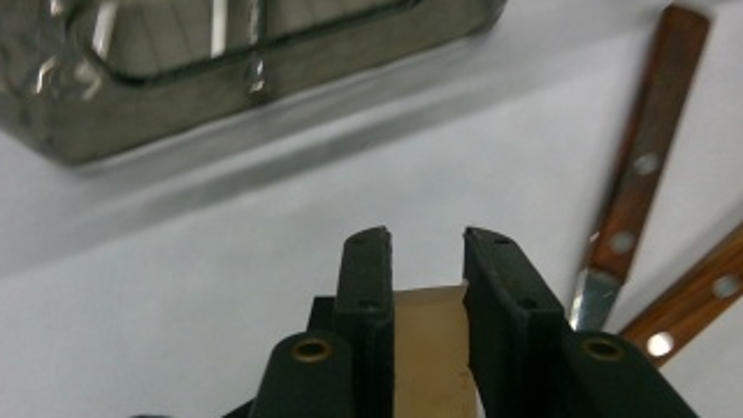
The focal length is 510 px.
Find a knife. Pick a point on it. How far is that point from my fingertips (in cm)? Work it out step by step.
Where the fingertips would meet: pixel (427, 268), depth ≈ 11.4 cm
Knife: pixel (683, 24), depth ≈ 16.4 cm
Forward = object depth − fingertip depth = 16.4 − 11.4 = 5.0 cm
Right of the fingertips ≈ 8.8 cm
Down from the fingertips ≈ -7.7 cm
Distance = √(forward² + right² + down²) = √(5.0² + 8.8² + (-7.7)²) = 12.7 cm
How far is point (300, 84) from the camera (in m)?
0.15
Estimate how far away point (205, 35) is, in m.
0.16
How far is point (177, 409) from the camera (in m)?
0.14
